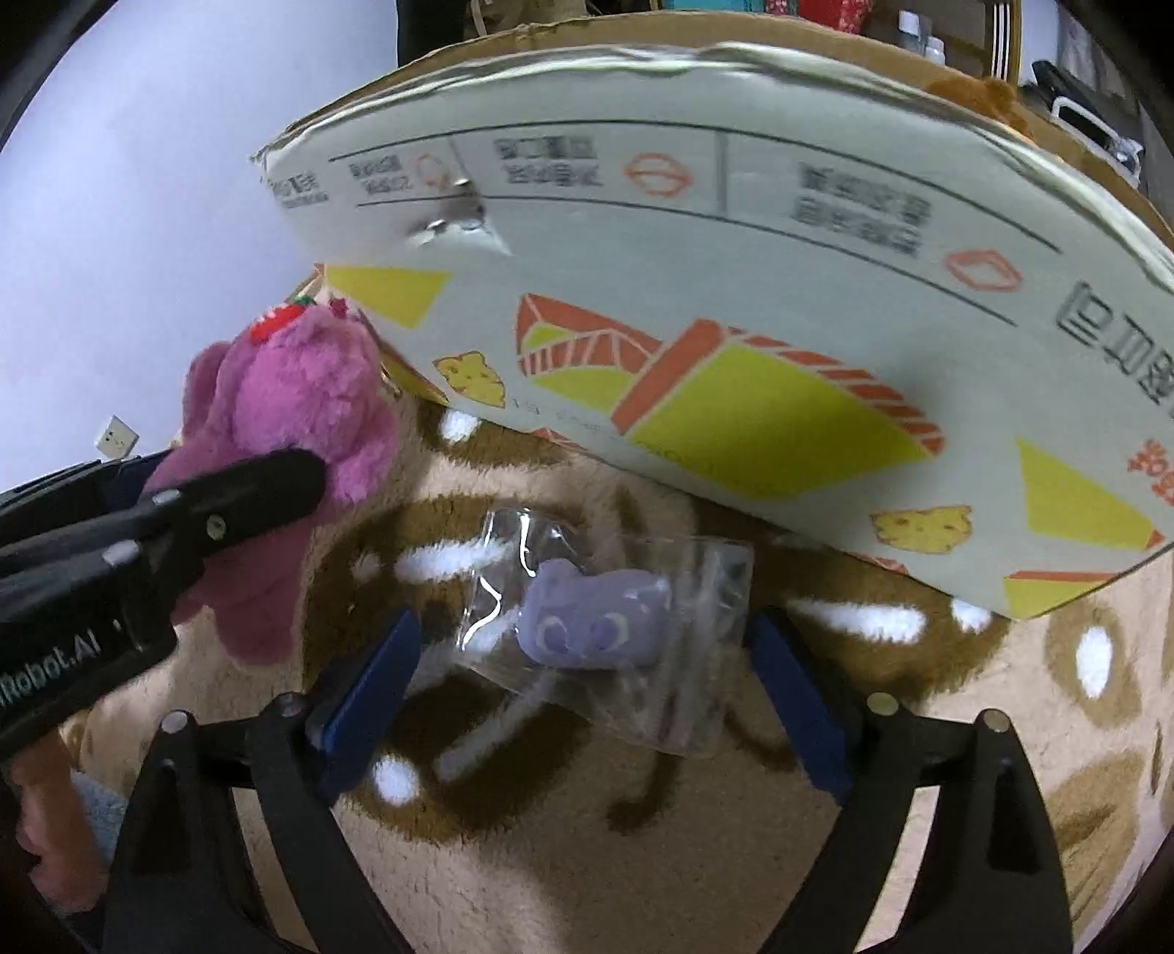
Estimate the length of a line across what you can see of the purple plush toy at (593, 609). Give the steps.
True size ~ 2.3 cm
Opposite edges: (585, 668), (598, 575)
Size in pixels = sqrt((598 - 585)**2 + (668 - 575)**2) = 94 px
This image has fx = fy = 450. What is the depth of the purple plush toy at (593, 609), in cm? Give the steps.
Distance from the camera = focal length * true size / size in pixels = 450 * 2.3 / 94 = 11.0 cm
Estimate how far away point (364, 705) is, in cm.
7.4
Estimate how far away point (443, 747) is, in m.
0.105
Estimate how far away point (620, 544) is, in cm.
12.2
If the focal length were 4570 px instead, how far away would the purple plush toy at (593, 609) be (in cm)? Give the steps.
Distance from the camera = focal length * true size / size in pixels = 4570 * 2.3 / 94 = 111.8 cm
